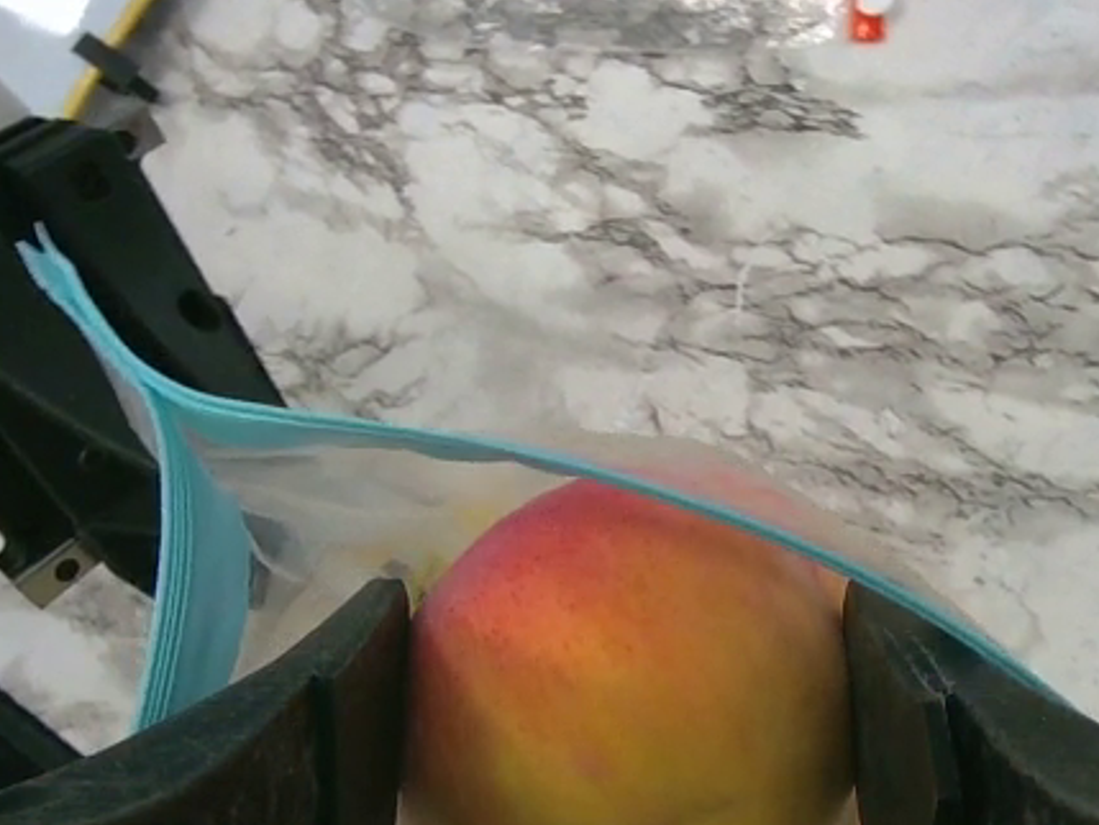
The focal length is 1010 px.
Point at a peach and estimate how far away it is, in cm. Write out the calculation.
Pixel: (631, 777)
Opposite edges: (411, 732), (849, 732)
Apparent span = 849 - 411 = 438 px
True span ~ 5.5 cm
Distance = focal length * true span / apparent span = 1010 * 5.5 / 438 = 12.7 cm
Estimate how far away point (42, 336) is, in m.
0.200
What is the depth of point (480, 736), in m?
0.119
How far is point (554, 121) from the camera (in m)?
0.439
